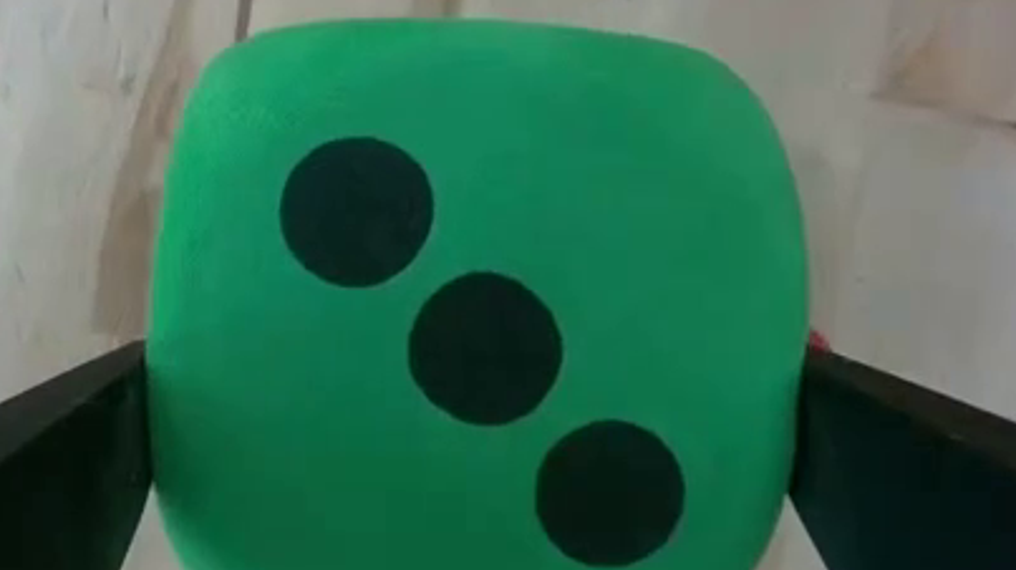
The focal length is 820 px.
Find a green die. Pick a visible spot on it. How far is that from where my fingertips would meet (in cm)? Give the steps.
Where the fingertips would meet: at (468, 369), depth: about 11.0 cm
Green die: at (475, 346), depth: about 9.2 cm
Ahead = object depth - fingertip depth = 9.2 - 11.0 = -1.8 cm
Right of the fingertips: about -0.1 cm
Down from the fingertips: about -0.6 cm
Straight-line distance = sqrt(ahead^2 + right^2 + down^2) = sqrt((-1.8)^2 + (-0.1)^2 + (-0.6)^2) = 1.9 cm
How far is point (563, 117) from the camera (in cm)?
9.2
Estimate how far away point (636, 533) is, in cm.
9.3
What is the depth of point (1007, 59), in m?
0.166
